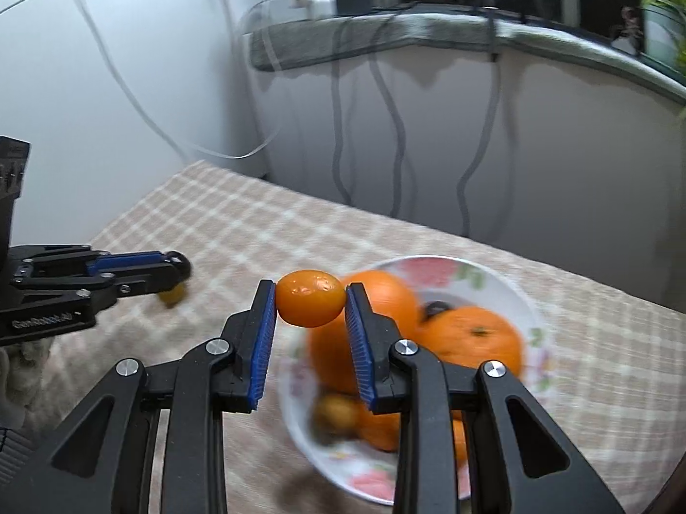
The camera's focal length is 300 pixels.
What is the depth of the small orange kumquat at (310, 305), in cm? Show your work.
Real size ≈ 2.3 cm
Endpoints: (310, 270), (310, 328)
Size in the image = 328 - 270 = 58 px
Depth = focal length * real size / size in the image = 300 * 2.3 / 58 = 11.9 cm
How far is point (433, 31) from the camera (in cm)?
29.9
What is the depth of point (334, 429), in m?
0.130
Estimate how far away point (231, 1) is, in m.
0.451
